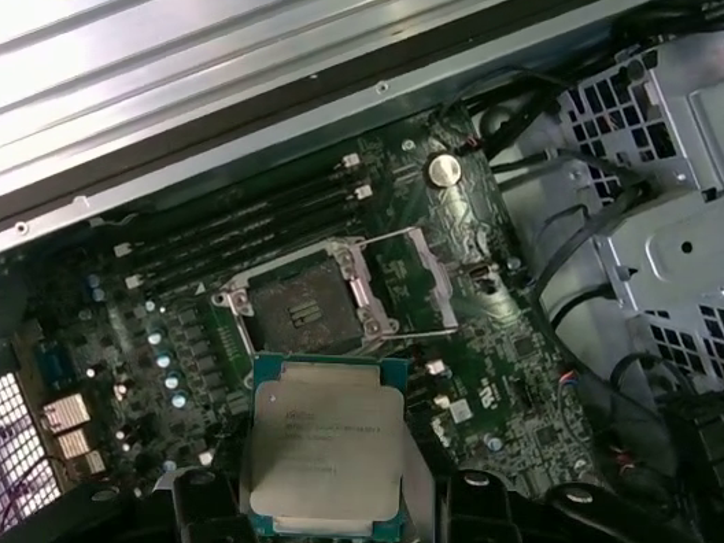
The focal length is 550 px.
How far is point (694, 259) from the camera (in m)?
0.265
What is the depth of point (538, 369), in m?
0.345
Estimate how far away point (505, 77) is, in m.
0.346
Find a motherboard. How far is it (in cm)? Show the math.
Position in the image: (369, 246)
Endpoints: (49, 435), (524, 292)
Apparent size = √((524 - 49)² + (435 - 292)²) = 496 px
Real size ≈ 29.9 cm
Distance = focal length · real size / apparent size = 550 · 29.9 / 496 = 33.2 cm
